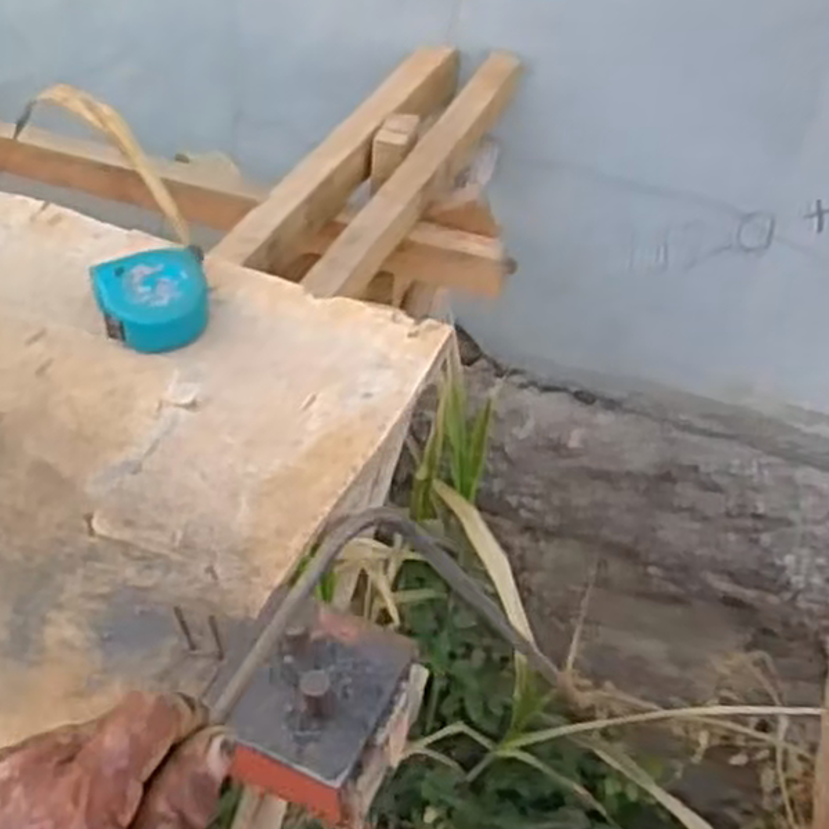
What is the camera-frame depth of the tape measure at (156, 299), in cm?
78.9
